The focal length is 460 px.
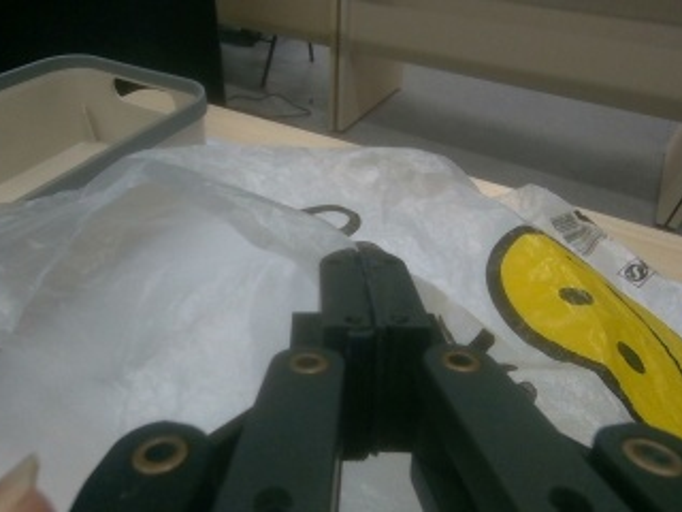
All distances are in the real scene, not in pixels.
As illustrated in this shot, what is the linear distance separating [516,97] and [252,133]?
206.4 centimetres

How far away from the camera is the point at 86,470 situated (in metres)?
0.232

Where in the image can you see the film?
[188, 280]

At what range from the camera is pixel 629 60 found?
4.320 ft

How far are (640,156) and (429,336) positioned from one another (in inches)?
86.32

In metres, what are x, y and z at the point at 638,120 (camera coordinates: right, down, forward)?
(1.322, -0.604, 2.122)

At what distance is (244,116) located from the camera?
546mm

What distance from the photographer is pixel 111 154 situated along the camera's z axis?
30.2 centimetres

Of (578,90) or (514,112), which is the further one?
(514,112)

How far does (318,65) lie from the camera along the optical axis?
2.402 metres

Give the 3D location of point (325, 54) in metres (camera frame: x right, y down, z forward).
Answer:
(-0.089, -1.093, 2.506)

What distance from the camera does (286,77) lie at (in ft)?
7.458

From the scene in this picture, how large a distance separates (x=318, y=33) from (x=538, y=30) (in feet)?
2.405

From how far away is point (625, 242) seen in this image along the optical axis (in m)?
0.427

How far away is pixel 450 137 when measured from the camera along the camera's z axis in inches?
76.44

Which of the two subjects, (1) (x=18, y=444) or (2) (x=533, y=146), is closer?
(1) (x=18, y=444)
